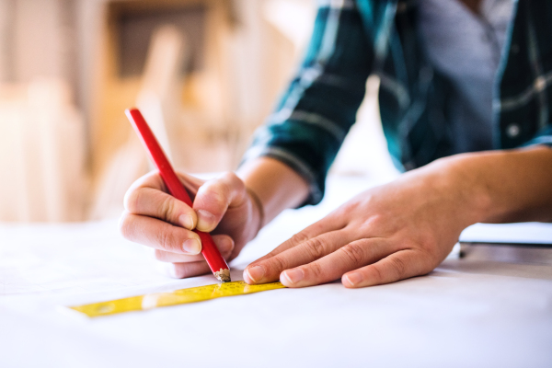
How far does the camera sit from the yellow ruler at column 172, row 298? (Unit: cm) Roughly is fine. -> 39
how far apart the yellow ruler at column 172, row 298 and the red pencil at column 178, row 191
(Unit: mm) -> 114
